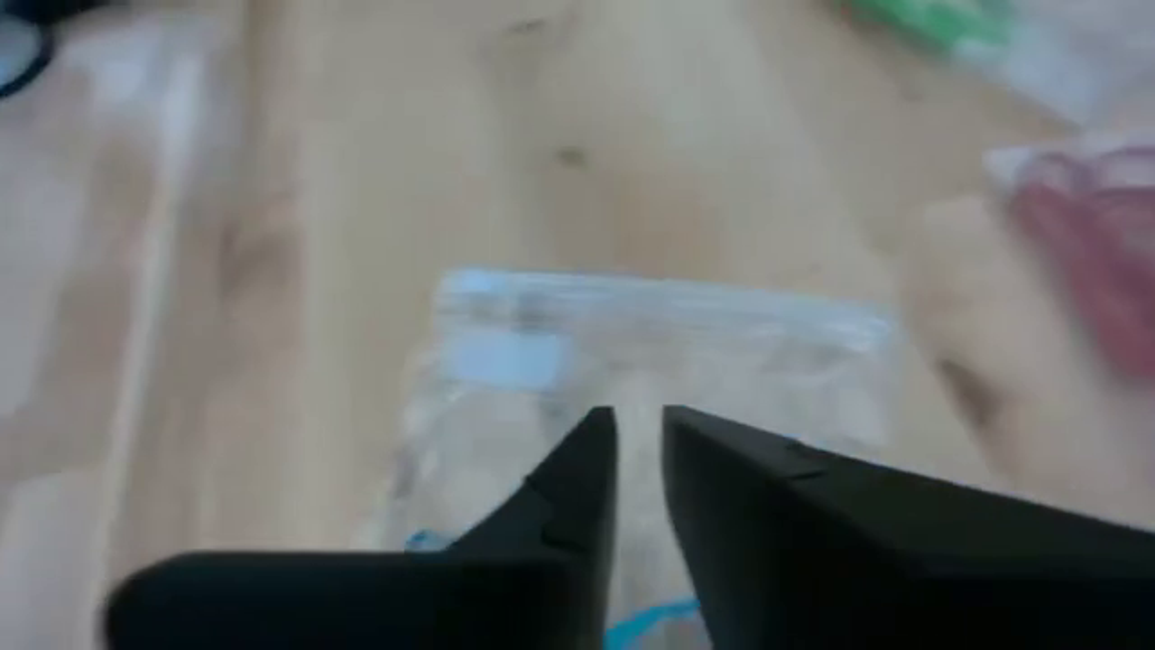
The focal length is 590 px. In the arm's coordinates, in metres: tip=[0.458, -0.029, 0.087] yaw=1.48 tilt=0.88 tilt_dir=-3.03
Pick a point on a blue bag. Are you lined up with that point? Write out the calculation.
Blue bag: pixel (648, 362)
Where the gripper would land if lowered vertically: (677, 518)
Offset right in the picture ~ -0.006 m
Offset up in the picture ~ 0.054 m
Picture right, in the arm's axes = (cos(yaw), sin(yaw)) = (cos(1.48), sin(1.48)) = (0.091, 0.996)
Picture up, in the arm's axes = (-sin(yaw), cos(yaw)) = (-0.996, 0.091)
Move = offset right * picture right + offset up * picture up = -0.006 * (0.091, 0.996) + 0.054 * (-0.996, 0.091) = (-0.054, -0.001) m
Target = tip + move = (0.458, -0.029) + (-0.054, -0.001) = (0.404, -0.030) m
Distance to move = sqrt((-0.054)**2 + (-0.001)**2) = 0.054 m
Lined up (within 0.02 m)? 0.054 >= 0.02, so no
